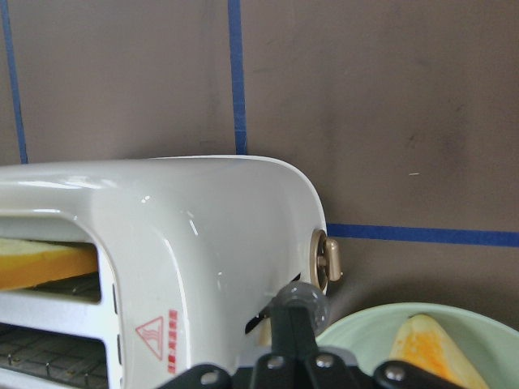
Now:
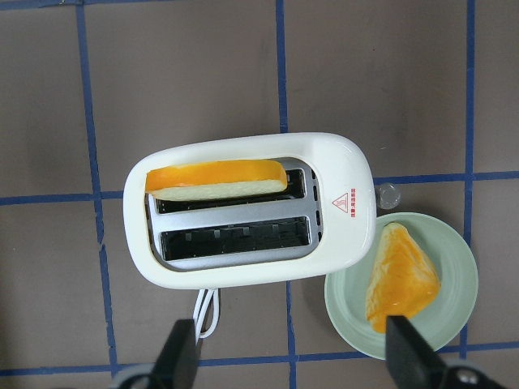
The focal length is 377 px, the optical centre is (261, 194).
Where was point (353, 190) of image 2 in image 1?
[172, 313]
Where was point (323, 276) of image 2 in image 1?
hidden
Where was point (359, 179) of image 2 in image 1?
[186, 292]
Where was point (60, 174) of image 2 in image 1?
hidden
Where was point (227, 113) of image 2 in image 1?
[162, 111]
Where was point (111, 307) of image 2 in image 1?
hidden
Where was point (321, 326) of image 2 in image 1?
out of view
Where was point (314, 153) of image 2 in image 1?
[100, 218]
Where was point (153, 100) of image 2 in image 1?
[78, 94]
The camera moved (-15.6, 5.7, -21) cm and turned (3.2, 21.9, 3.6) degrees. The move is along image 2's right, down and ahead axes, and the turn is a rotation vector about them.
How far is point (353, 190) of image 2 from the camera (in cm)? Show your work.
Match in image 1: (172, 313)
Lens distortion: small
Without the rotation = (172, 313) rotated by (-3.2, -21.9, -3.6) degrees = (2, 374)
Disparity in x = 2 - 353 = -351 px
Pixels from centre = 2 - 261 = -259 px
Depth = (focal length × move right - pixels from centre × move ahead) / disparity = (377 × (-15.6) - (-259) × (-21)) / (-351) = (-5881.2 - 5439) / (-351) = -11320.2 / (-351) = 32.3 cm
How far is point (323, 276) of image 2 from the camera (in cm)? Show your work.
Match in image 1: hidden, so can't triangulate
Estimated depth ≈ 50.4 cm
